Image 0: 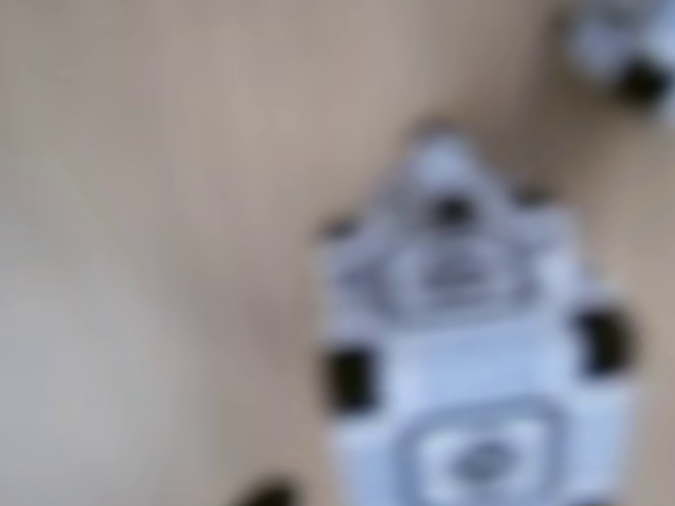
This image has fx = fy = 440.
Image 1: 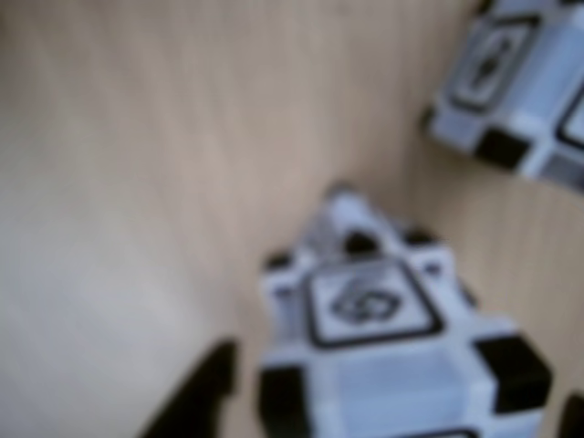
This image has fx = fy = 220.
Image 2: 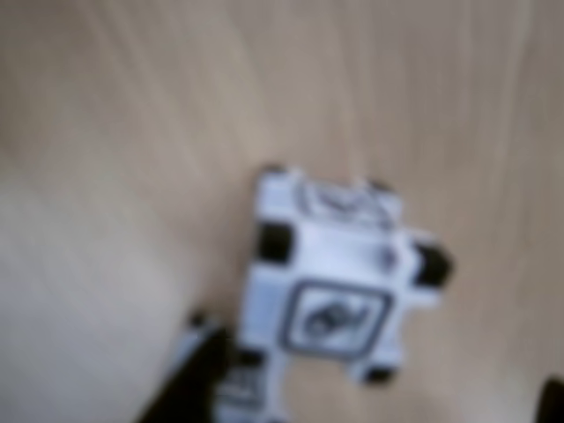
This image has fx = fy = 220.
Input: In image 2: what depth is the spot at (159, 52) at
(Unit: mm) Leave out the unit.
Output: 84
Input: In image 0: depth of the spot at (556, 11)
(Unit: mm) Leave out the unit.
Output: 138
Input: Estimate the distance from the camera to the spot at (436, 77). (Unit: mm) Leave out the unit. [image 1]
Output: 108
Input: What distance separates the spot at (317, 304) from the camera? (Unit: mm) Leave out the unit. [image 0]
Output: 194
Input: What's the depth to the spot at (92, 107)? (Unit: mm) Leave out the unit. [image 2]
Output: 91
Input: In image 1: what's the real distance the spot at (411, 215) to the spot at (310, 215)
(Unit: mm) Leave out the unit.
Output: 64
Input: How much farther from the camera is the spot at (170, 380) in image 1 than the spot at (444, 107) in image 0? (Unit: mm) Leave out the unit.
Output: 50
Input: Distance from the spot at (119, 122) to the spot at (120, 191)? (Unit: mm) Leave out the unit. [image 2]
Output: 32
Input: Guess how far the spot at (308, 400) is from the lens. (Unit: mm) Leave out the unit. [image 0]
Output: 216
